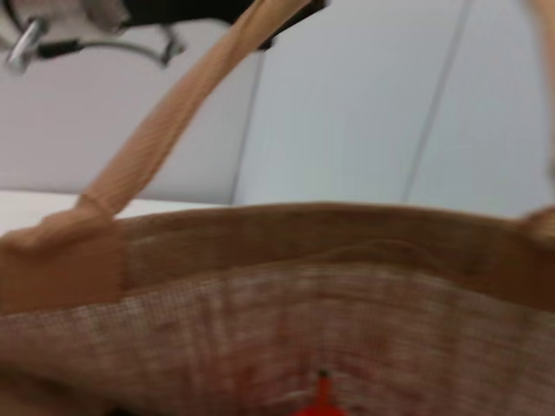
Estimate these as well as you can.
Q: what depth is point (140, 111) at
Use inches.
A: Approximately 31 inches
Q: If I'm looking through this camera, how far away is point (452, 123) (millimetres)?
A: Approximately 552 millimetres
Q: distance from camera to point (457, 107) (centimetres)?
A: Approximately 55 centimetres
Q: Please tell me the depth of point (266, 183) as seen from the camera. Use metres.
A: Approximately 0.82 metres
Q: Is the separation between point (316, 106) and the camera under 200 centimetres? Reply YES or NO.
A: YES
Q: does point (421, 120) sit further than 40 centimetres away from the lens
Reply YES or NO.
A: YES
